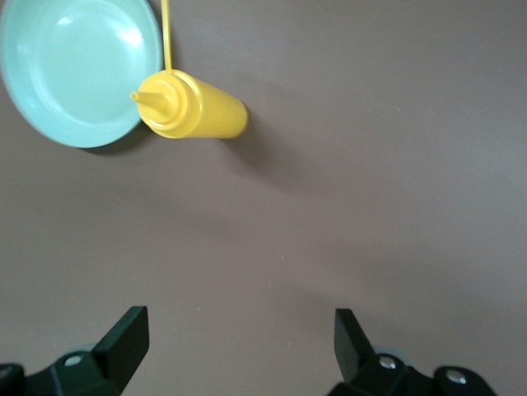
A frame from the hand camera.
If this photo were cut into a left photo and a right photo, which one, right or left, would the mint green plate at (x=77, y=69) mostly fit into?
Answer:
left
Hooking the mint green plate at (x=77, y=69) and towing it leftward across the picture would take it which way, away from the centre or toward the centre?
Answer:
away from the centre
